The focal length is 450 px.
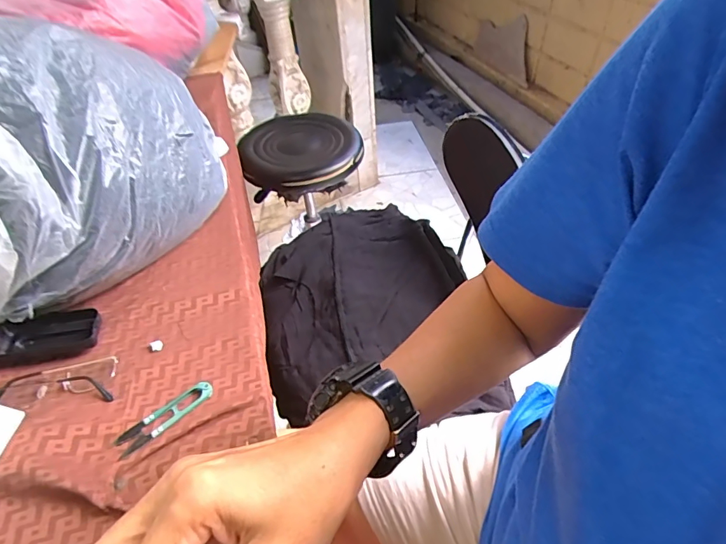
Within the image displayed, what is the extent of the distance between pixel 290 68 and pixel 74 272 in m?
1.167

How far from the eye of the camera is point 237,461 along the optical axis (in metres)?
0.215

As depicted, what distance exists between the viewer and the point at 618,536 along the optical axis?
9.20 inches

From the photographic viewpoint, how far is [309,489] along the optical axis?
21.4 cm

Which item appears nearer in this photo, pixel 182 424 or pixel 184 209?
pixel 182 424

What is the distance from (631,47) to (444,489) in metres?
0.419

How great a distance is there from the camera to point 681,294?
0.671 ft

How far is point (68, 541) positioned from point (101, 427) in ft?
0.322

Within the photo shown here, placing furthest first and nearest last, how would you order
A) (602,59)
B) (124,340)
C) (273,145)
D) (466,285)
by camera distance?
(602,59)
(273,145)
(124,340)
(466,285)

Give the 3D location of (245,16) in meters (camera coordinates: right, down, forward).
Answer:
(-0.668, -1.446, 2.541)

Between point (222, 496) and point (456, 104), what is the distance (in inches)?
89.47

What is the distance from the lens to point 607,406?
23.1cm

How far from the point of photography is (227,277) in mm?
588

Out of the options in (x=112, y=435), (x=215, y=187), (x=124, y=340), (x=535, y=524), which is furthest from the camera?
(x=215, y=187)

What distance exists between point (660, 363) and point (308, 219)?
1.119m

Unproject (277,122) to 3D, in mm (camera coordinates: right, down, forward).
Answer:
(-229, -399, 1199)

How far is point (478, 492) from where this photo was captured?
454 mm

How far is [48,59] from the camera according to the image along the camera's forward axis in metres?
0.470

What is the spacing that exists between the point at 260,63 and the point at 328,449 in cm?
283.2

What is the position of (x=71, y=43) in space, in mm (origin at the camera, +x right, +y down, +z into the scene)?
(-324, -254, 499)

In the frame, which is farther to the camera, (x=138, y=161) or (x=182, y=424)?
(x=138, y=161)

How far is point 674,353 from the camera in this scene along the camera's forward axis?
0.210m

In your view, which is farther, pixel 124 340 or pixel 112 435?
pixel 124 340
